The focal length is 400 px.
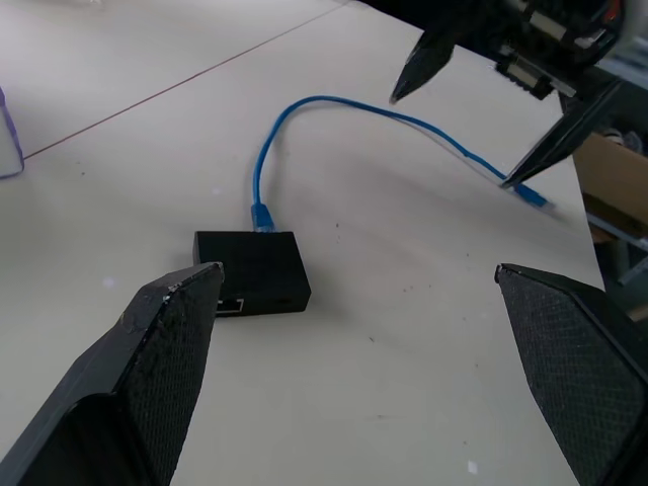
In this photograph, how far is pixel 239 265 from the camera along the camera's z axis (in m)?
0.201

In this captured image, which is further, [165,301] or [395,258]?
[395,258]

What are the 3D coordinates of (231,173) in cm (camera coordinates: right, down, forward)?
(-6.5, -5.0, 27.6)

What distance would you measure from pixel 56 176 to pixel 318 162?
17.5 cm

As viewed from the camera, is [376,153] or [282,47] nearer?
[376,153]

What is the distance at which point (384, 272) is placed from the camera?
25.1 centimetres

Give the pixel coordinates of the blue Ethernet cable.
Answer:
(262, 217)

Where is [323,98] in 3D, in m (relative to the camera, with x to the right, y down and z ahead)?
(-0.001, -0.142, 0.386)

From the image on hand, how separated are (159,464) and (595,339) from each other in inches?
2.97

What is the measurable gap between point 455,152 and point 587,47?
0.186 metres

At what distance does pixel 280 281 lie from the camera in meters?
0.202

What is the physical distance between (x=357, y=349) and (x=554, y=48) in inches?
7.62

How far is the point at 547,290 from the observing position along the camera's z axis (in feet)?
0.264

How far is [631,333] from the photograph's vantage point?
64mm

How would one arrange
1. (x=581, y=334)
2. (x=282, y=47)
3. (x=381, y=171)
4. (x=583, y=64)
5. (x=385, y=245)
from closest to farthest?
(x=581, y=334) → (x=583, y=64) → (x=385, y=245) → (x=381, y=171) → (x=282, y=47)

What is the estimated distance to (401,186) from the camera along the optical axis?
1.064 ft

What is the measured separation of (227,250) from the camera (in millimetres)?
205

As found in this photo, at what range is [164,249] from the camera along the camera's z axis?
0.218 metres
